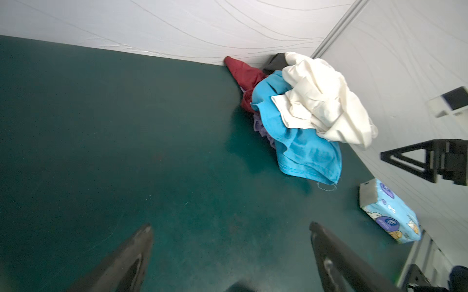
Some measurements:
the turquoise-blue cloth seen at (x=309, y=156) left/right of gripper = right
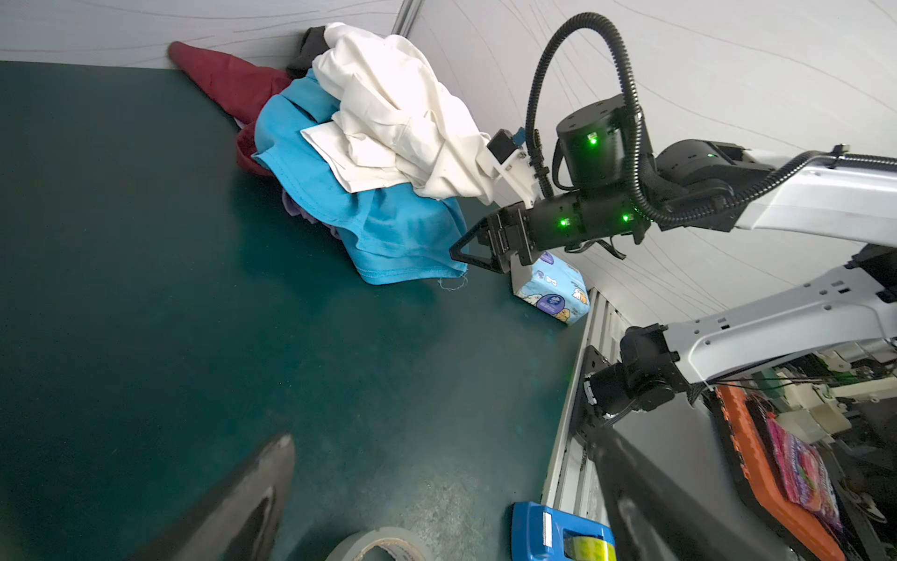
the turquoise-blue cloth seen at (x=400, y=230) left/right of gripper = left
